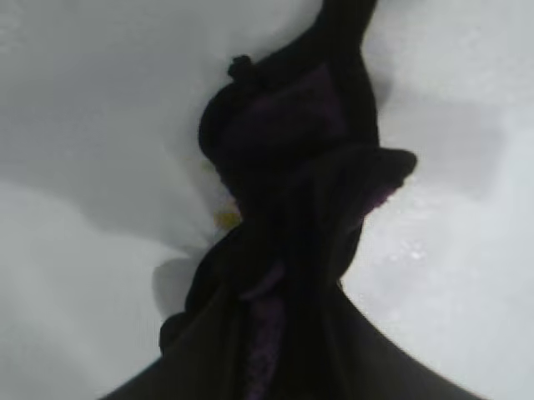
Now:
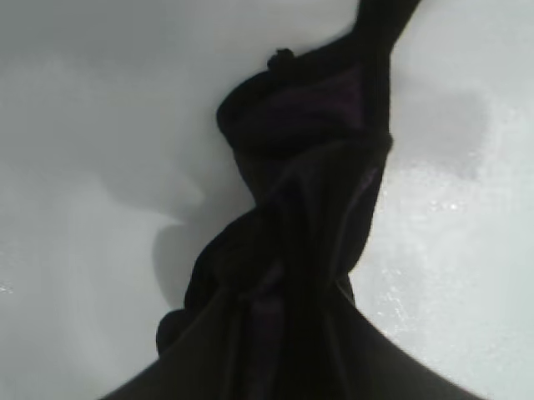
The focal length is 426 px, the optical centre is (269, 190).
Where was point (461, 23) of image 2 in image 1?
out of view
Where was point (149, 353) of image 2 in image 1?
[94, 277]
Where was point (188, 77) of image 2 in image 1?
out of view
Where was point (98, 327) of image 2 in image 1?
[26, 250]
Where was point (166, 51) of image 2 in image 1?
out of view
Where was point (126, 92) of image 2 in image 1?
out of view
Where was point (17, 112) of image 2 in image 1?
out of view
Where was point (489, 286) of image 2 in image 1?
[508, 145]
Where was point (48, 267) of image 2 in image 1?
out of view
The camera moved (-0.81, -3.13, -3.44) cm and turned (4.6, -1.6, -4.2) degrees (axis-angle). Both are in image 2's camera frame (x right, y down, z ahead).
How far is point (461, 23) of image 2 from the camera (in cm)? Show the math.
Match in image 1: out of view, so can't triangulate
Estimated depth ≈ 12.2 cm
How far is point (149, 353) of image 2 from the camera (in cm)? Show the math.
Match in image 1: (94, 277)
Lens distortion: small
With the camera's turn undone = (94, 277) rotated by (-4.6, 1.6, 4.2) degrees = (97, 299)
Shift in y = 299 - 353 = -54 px
Pixels from centre = 299 - 190 = 109 px
Depth = (focal length * move down - pixels from centre * move ahead) / shift = (426 * (-3.13) - 109 * (-3.44)) / (-54) = (-1333.38 - (-374.96)) / (-54) = -958.42 / (-54) = 17.7 cm
